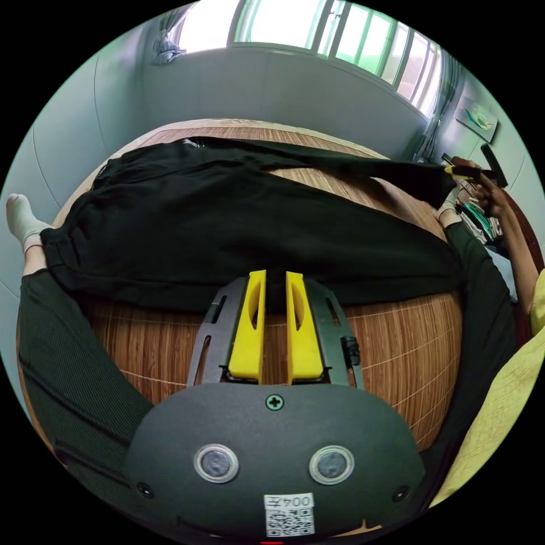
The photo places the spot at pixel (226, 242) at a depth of 20.7 cm.
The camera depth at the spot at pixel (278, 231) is 22.9 cm.
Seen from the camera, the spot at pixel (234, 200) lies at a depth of 25.0 cm.
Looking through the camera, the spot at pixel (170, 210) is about 21.4 cm away.
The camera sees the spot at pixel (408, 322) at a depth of 20.0 cm.
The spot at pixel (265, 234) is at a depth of 21.9 cm.
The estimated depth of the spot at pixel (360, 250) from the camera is 24.2 cm.
